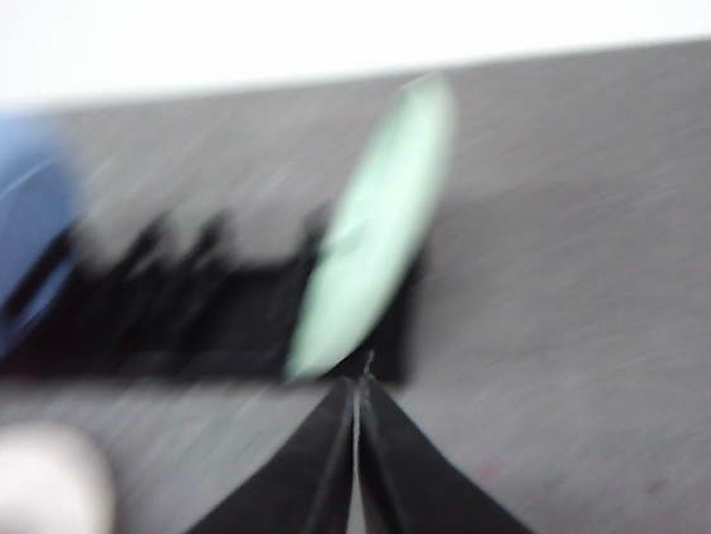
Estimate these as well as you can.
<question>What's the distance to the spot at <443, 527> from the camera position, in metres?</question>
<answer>0.072 m.</answer>
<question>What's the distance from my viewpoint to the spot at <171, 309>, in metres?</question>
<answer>0.427 m.</answer>
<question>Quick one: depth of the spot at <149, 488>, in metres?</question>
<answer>0.380 m.</answer>
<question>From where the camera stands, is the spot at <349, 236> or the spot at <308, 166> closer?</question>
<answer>The spot at <349, 236>.</answer>
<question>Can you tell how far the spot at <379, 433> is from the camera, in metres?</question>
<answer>0.099 m.</answer>
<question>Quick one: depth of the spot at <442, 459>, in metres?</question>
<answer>0.090 m.</answer>
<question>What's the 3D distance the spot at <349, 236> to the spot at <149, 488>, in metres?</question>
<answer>0.224 m.</answer>
